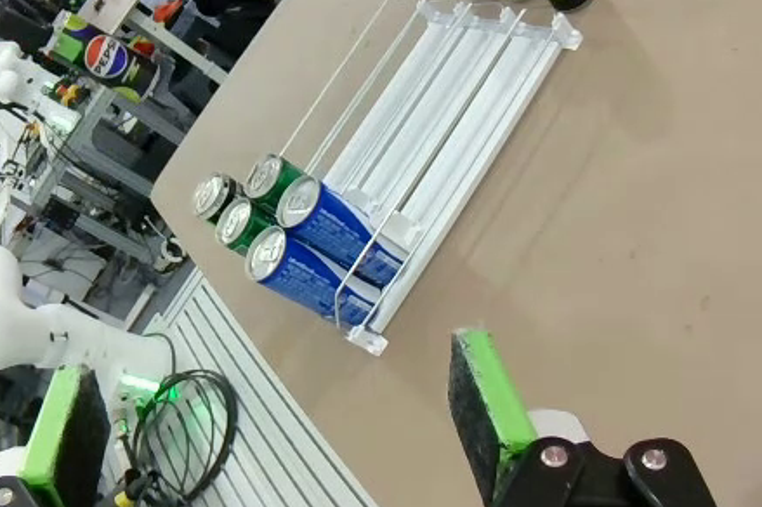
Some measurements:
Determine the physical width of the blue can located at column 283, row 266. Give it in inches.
The blue can located at column 283, row 266: about 1.8 in.
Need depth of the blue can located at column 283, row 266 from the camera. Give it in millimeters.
About 531 mm.
